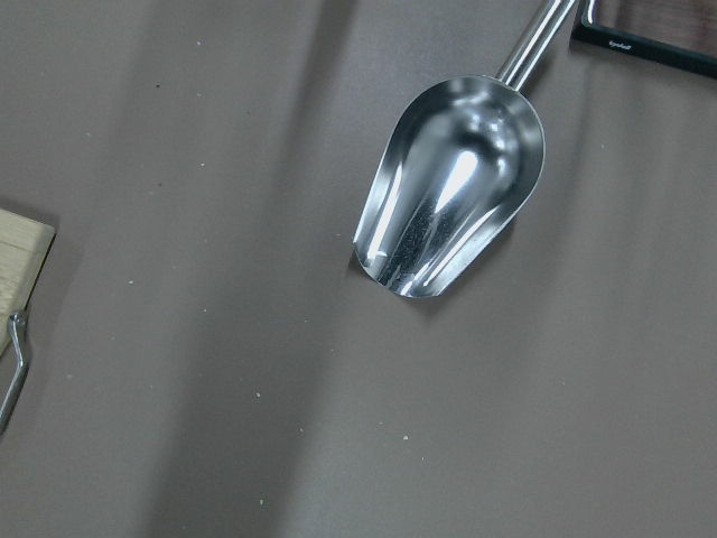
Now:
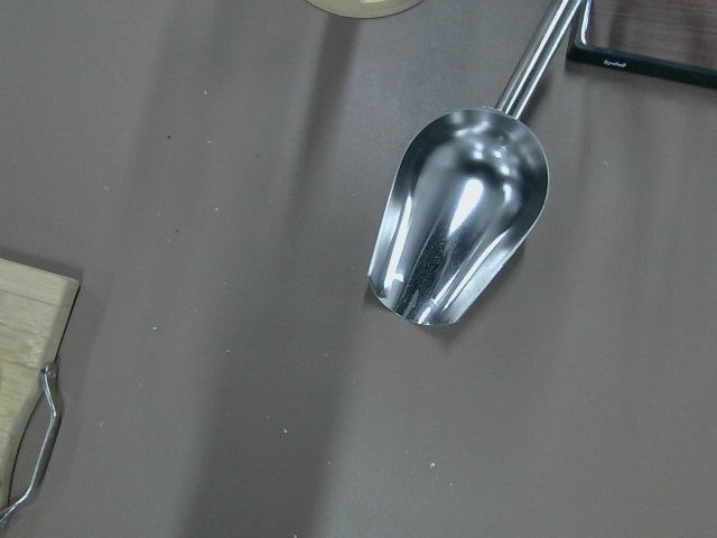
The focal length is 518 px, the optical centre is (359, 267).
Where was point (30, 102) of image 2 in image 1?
[14, 40]
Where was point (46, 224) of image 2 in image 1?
[24, 168]
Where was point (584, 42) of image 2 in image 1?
[590, 20]
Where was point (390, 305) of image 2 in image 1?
[373, 274]
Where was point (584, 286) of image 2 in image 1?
[570, 269]
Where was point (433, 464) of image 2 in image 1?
[406, 437]
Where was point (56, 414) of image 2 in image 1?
[23, 363]
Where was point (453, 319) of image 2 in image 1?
[436, 292]
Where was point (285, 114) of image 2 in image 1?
[279, 72]
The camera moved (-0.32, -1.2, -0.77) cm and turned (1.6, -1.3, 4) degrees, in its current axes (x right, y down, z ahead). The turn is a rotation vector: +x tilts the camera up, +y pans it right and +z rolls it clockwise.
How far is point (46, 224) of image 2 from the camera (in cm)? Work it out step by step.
Match in image 1: (24, 168)
Lens distortion: small
Corrected for the turn = (24, 168) rotated by (-1.6, 1.3, -4) degrees = (36, 207)
Shift in y = 207 - 224 = -17 px
Pixels from centre = 207 - 267 = -60 px
Depth = (focal length * move down - pixels from centre * move ahead) / shift = (518 * (-1.2) - (-60) * (-0.77)) / (-17) = (-621.6 - 46.2) / (-17) = -667.8 / (-17) = 39.3 cm
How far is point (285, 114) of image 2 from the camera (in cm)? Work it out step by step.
Match in image 1: (279, 72)
Lens distortion: small
Corrected for the turn = (279, 72) rotated by (-1.6, 1.3, -4) degrees = (279, 95)
Shift in y = 95 - 114 = -19 px
Pixels from centre = 95 - 267 = -172 px
Depth = (focal length * move down - pixels from centre * move ahead) / shift = (518 * (-1.2) - (-172) * (-0.77)) / (-19) = (-621.6 - 132.44) / (-19) = -754.04 / (-19) = 39.7 cm
